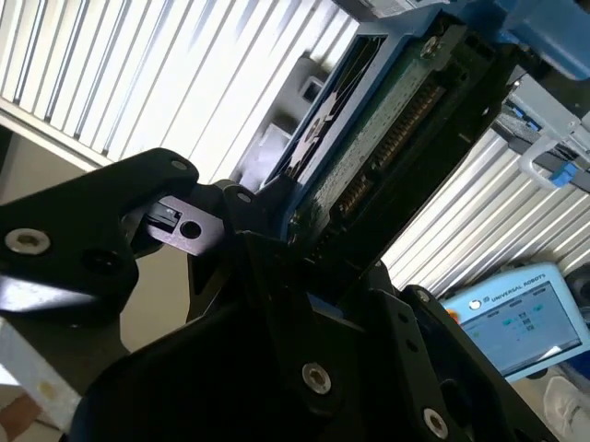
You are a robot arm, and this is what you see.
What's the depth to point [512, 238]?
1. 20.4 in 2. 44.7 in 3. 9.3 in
1
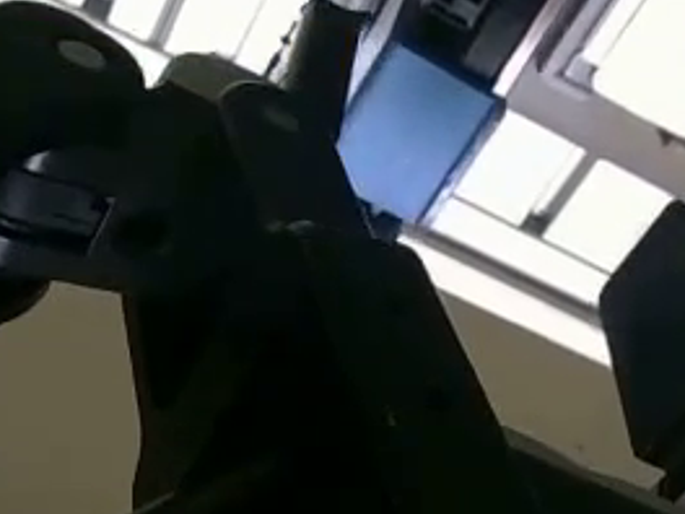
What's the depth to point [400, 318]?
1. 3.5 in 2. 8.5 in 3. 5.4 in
1
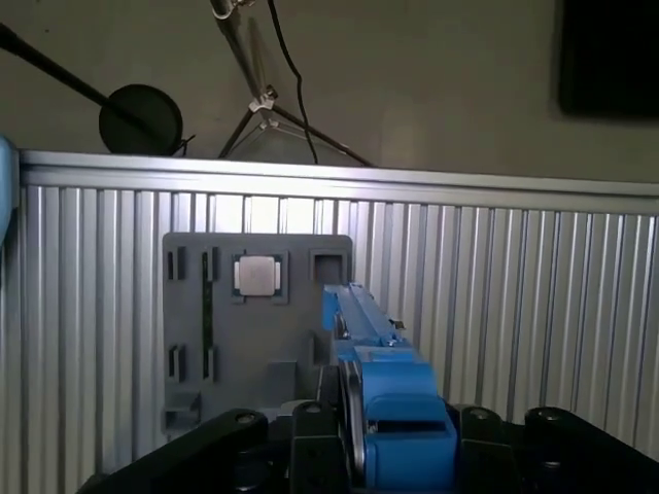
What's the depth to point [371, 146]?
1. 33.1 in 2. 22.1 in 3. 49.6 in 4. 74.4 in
3
